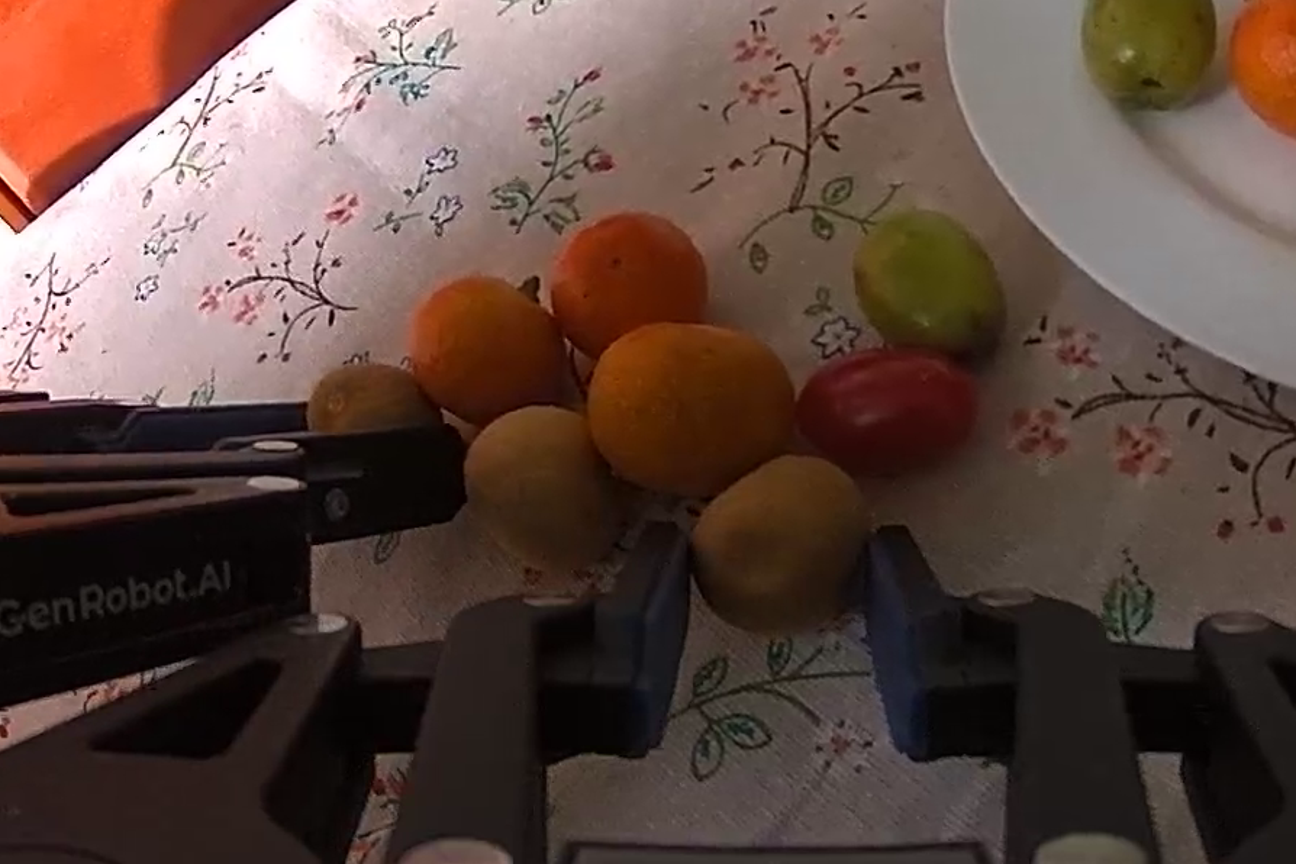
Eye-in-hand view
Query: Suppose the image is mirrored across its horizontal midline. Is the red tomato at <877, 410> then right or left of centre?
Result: right
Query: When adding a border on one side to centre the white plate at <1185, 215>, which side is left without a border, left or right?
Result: left
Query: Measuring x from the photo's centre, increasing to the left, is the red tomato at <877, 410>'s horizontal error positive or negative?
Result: negative
